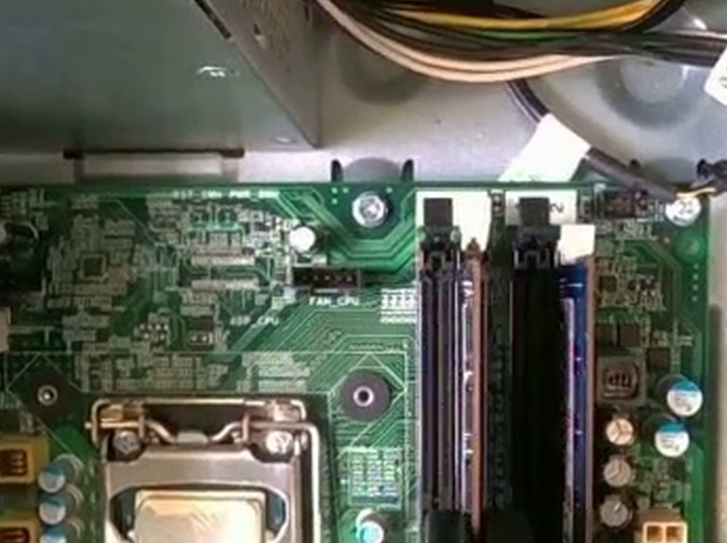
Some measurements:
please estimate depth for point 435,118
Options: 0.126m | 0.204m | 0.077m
0.204m
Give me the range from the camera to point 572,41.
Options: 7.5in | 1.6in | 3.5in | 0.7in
7.5in
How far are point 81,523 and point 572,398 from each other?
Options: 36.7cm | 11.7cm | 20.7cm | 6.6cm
11.7cm
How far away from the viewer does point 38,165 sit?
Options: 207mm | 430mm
207mm
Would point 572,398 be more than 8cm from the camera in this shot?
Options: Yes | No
Yes
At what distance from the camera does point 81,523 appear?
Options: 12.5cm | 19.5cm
19.5cm
